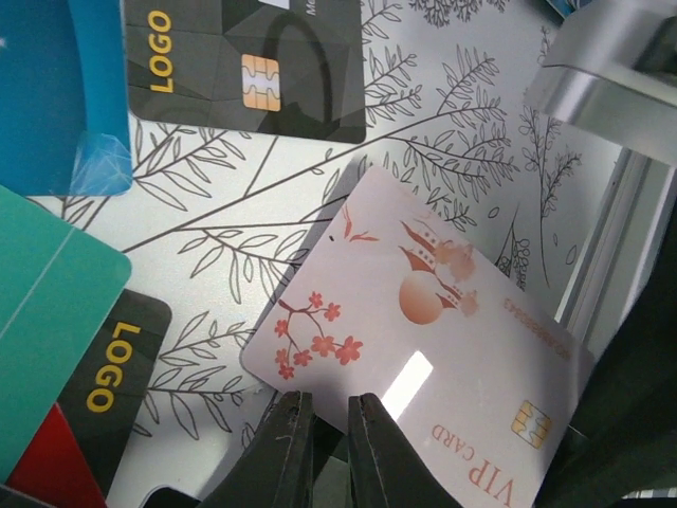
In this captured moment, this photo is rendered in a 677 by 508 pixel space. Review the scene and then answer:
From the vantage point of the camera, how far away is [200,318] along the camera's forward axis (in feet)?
0.284

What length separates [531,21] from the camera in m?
0.151

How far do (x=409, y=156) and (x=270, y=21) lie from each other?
47 mm

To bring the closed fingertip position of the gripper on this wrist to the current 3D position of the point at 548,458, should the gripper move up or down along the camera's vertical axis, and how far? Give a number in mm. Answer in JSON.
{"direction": "down", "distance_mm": 18}

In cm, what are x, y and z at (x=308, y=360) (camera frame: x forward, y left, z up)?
(9.5, 0.6, -2.2)

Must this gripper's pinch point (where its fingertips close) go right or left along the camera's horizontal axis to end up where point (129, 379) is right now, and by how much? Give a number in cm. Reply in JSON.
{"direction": "left", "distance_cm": 3.5}

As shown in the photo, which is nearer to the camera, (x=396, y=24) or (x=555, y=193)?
(x=396, y=24)

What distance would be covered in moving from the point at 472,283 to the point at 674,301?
0.048m

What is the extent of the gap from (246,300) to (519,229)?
93 mm

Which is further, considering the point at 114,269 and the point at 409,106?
the point at 409,106

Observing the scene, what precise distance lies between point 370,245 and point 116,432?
0.204 ft

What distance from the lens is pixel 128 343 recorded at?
78 mm

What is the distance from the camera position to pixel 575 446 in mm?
121

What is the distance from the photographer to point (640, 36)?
72 millimetres

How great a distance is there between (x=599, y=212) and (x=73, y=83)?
172 mm

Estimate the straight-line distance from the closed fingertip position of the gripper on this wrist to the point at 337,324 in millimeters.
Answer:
19

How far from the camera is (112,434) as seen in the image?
0.077 m

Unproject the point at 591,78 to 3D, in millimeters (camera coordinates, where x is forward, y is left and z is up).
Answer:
(77, -42, 29)

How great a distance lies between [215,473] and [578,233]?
14.1cm

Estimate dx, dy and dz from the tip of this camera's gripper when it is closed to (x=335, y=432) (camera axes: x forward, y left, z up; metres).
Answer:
(0.003, -0.001, -0.004)

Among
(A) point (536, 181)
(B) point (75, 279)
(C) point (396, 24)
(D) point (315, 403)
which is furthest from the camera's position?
(A) point (536, 181)

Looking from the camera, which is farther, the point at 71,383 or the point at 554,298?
the point at 554,298

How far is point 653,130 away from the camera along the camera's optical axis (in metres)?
0.076

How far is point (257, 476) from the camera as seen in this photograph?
0.061 metres

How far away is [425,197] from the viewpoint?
12.1cm

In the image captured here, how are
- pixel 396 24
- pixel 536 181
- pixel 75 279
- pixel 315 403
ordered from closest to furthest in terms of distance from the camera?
pixel 75 279 < pixel 315 403 < pixel 396 24 < pixel 536 181

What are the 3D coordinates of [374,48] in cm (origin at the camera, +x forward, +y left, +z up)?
(11.3, -0.9, 5.1)
